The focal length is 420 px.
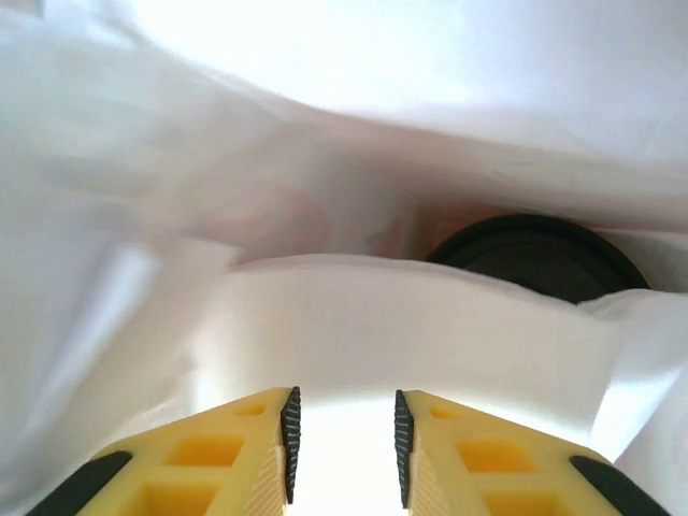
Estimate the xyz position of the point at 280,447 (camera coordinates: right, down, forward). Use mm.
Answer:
(-11, 35, 77)

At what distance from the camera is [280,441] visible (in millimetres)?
77

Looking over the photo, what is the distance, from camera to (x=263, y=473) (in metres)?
0.064

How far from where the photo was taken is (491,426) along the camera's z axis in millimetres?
73

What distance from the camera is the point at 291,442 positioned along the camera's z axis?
8.9cm

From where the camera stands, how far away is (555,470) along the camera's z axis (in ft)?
0.197

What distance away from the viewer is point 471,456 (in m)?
0.071

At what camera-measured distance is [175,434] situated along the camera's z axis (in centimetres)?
7.0

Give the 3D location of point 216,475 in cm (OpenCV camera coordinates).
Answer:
(-1.8, 3.1, 5.9)

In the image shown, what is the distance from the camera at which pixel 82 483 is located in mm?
57

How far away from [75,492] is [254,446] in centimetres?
2.4

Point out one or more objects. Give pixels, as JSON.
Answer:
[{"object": "coffee", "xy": [538, 259]}]
